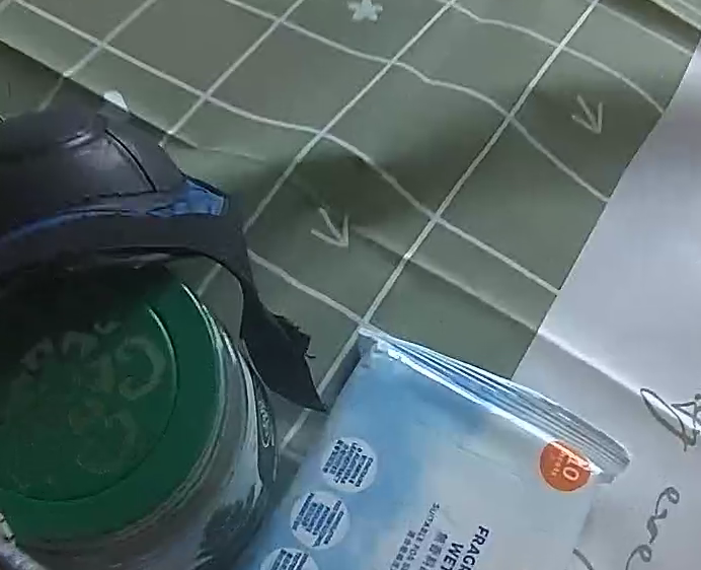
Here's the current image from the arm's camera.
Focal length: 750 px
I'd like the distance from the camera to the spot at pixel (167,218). Somewhere near 0.155 metres.
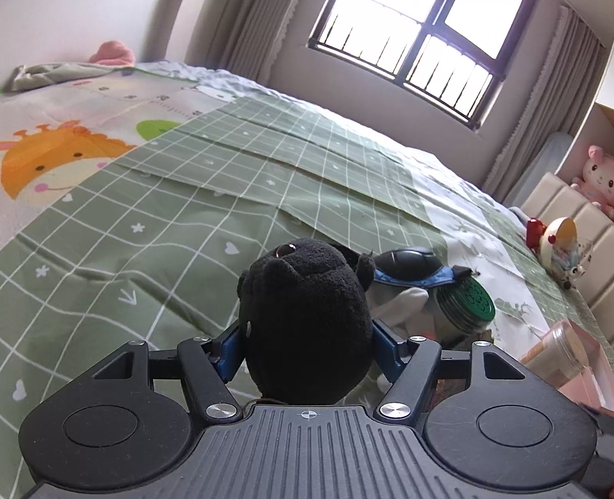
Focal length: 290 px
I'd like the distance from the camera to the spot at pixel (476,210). Somewhere near 0.839 metres.
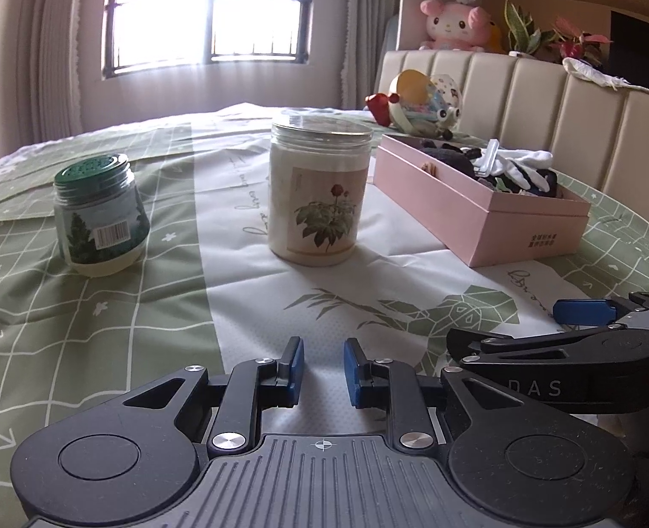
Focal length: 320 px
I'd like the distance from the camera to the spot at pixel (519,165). Somewhere near 0.304 metres.
